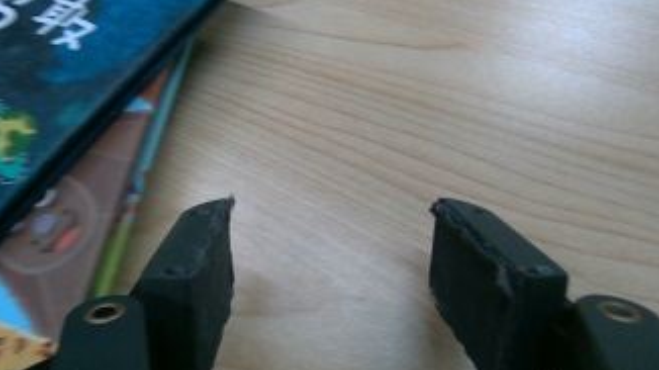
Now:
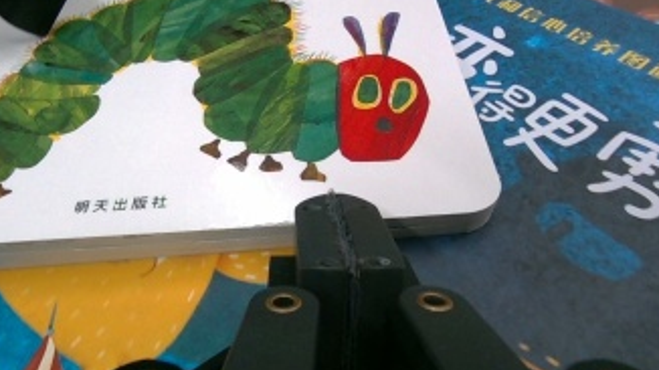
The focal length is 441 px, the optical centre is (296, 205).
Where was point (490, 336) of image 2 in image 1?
on the gripper
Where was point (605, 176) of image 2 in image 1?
out of view
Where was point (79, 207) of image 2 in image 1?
out of view
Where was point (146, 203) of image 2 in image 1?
out of view
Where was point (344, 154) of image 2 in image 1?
out of view
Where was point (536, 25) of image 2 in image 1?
out of view
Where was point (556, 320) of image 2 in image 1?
out of view
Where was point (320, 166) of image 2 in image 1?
out of view
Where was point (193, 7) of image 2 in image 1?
out of view
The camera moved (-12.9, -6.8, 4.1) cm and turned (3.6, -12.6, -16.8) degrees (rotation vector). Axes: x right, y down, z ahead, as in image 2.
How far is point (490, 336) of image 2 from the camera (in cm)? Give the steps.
In image 1: it moves with the camera, so can't triangulate
Depth ≈ 6.0 cm
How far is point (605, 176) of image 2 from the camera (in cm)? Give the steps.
In image 1: out of view, so can't triangulate
Depth ≈ 11.7 cm
